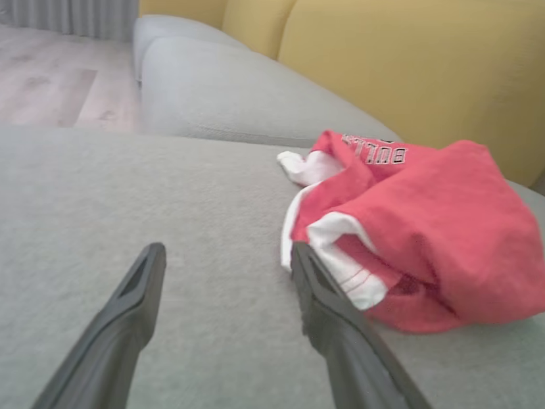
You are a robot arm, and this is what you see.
What's the distance from my viewpoint to the garment seen at (430, 231)? I need it in inches. Answer in JSON.
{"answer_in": 7.0}

Could you figure out which of the point at (111, 371) and the point at (316, 158) is farther away? Answer in JSON.
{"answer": "point at (316, 158)"}

Please report the distance between the lens and the point at (167, 361). I need it in inches. Answer in JSON.
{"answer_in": 5.4}

Tell which is farther away: the point at (158, 192) or the point at (242, 0). Answer in JSON.
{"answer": "point at (242, 0)"}

Who's closer to the camera, the point at (237, 61) or the point at (26, 352)? Answer in JSON.
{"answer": "point at (26, 352)"}

How far is the garment seen at (430, 231) located from the point at (237, 61)? I need it in inches. Answer in JSON.
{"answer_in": 38.9}

Based on this photo, what's the distance between the point at (158, 192) and the point at (242, 0)? I need it in inches. Answer in JSON.
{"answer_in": 89.6}

